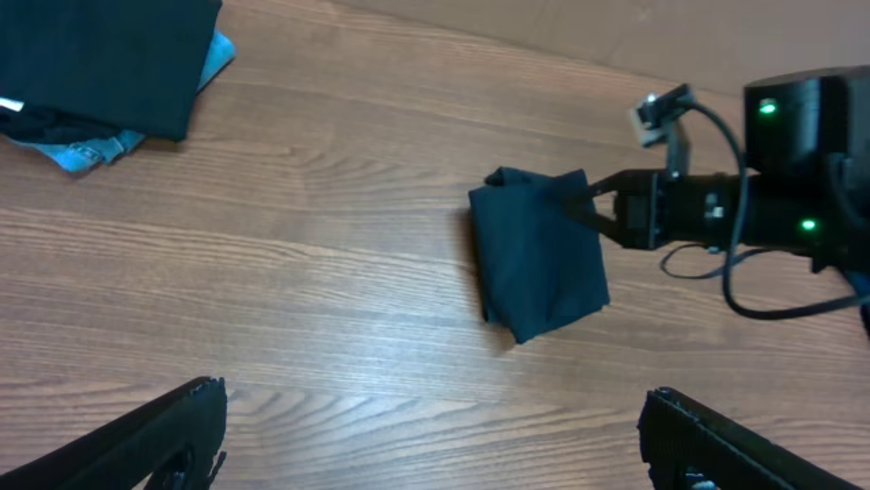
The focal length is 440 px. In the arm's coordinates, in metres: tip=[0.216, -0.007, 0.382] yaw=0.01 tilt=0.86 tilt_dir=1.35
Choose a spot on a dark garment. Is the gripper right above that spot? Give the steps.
Dark garment: at (538, 249)
Where the gripper would land: (334, 415)
Offset right in the picture ≈ 0.216 m
Offset up in the picture ≈ 0.183 m
Picture right, in the arm's axes = (cos(yaw), sin(yaw)) = (cos(0.01), sin(0.01)) = (1.000, 0.010)
Picture up, in the arm's axes = (-sin(yaw), cos(yaw)) = (-0.010, 1.000)
Move = offset right × picture right + offset up × picture up = 0.216 × (1.000, 0.010) + 0.183 × (-0.010, 1.000) = (0.214, 0.185) m
Goal = tip + move = (0.216, -0.007) + (0.214, 0.185) = (0.430, 0.178) m
Length of the move = √(0.214² + 0.185²) = 0.283 m
Lined up (within 0.02 m)? 0.283 ≥ 0.02, so no
